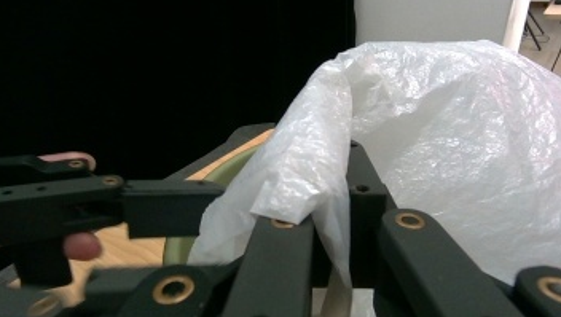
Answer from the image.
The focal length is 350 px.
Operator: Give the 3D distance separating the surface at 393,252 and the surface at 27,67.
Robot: around 45.2 in
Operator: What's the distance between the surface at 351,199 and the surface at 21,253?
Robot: around 5.5 in
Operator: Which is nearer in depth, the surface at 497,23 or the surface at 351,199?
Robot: the surface at 351,199
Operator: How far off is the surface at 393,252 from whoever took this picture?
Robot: around 2.6 in
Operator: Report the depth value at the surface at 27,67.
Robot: around 37.0 in
